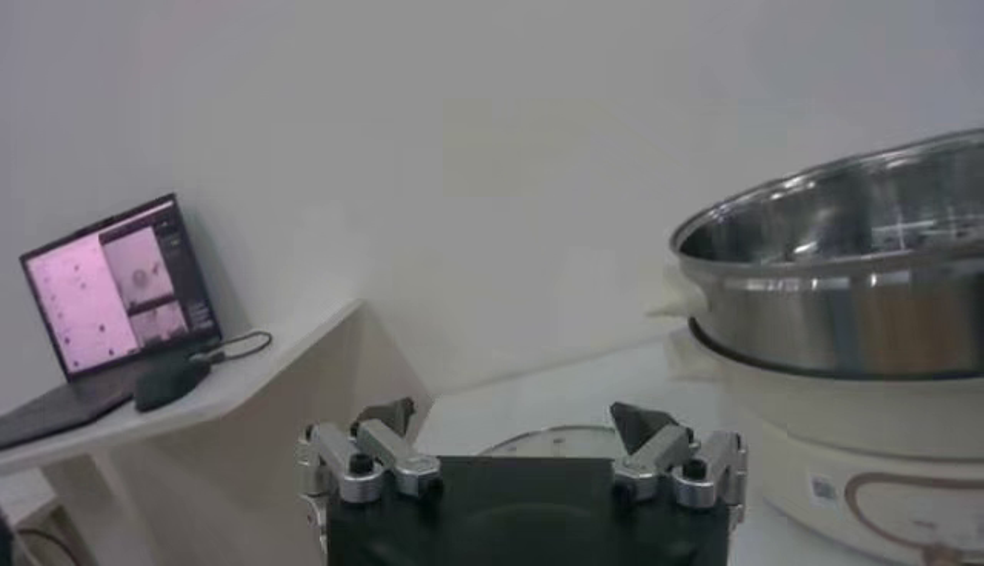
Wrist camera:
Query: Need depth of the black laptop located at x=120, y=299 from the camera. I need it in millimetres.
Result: 875 mm
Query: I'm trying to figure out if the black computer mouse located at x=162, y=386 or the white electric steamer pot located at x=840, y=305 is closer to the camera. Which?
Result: the white electric steamer pot
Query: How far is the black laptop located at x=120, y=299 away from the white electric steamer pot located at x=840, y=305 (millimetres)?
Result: 1035 mm
